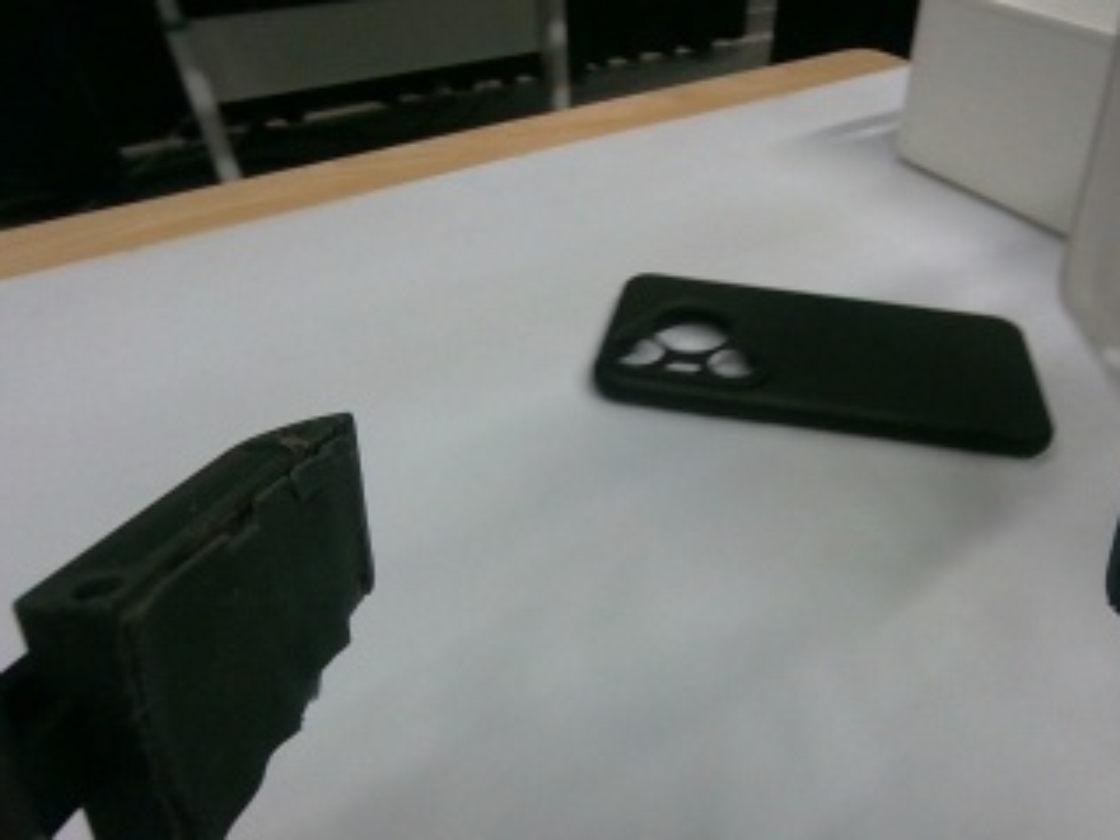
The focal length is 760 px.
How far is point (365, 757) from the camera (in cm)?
17.8
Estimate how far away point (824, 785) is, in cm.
17.7
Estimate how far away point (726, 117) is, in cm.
49.1
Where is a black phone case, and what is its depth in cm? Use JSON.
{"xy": [827, 362], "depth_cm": 28.3}
